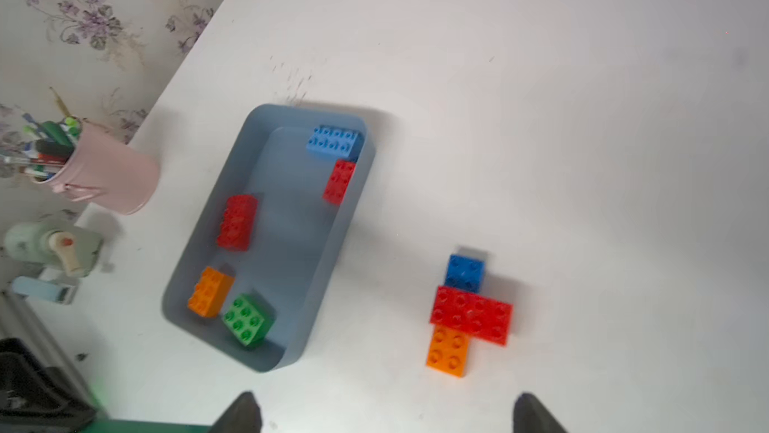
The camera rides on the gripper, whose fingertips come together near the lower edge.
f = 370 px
Must the jaws be moved left so they line up with the blue-grey tray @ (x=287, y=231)? (yes/no)
yes
In this wrist-cam shot, is the blue square plastic brick @ (x=464, y=272) on the left or the right side of the fingers?
right
How deep is the blue-grey tray relative to the fingertips, in the gripper's pointing direction? [millimetres]
324 mm
Sideways distance, fingertips to the orange square brick @ (x=449, y=351)? [millimetres]
right: 58 mm
Estimate the straight-line distance from the gripper tips to the red oblong brick @ (x=471, y=315). [millimetres]
234 mm
Along the gripper's forward direction, how far do the fingertips have left to the blue square plastic brick @ (x=464, y=272)? [millimetres]
215 mm
